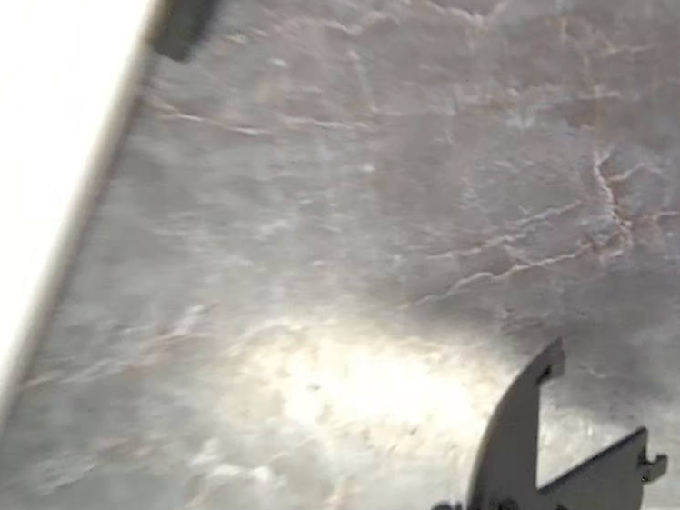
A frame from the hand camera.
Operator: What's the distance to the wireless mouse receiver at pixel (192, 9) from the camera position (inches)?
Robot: 5.3 in.
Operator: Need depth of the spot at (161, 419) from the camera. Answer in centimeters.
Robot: 16.2 cm.
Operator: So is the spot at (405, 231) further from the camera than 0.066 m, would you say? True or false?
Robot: True.
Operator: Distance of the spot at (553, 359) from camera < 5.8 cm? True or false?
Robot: False.
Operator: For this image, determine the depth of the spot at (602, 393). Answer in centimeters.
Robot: 13.4 cm.
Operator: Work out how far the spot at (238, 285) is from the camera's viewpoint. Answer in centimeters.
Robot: 14.8 cm.
